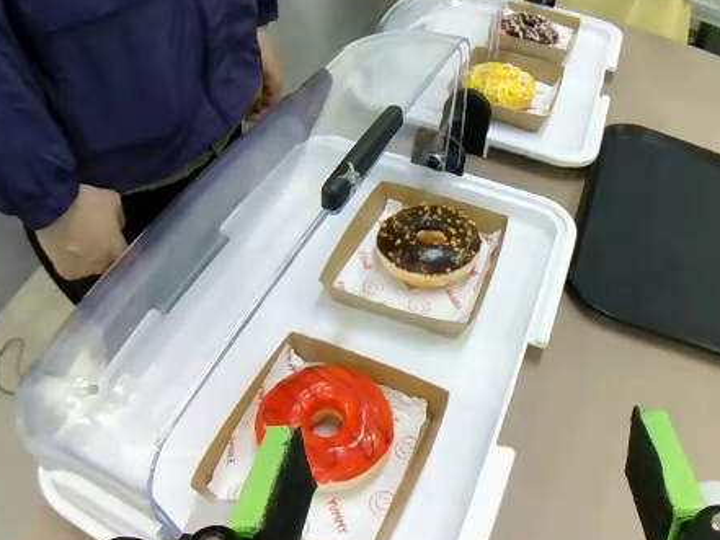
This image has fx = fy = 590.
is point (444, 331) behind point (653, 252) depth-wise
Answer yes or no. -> no
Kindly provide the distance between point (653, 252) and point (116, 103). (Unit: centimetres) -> 57 centimeters
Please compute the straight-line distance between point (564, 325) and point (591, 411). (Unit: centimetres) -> 9 centimeters
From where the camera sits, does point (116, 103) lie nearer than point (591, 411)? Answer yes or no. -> no
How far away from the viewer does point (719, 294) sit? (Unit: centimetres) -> 52 centimeters
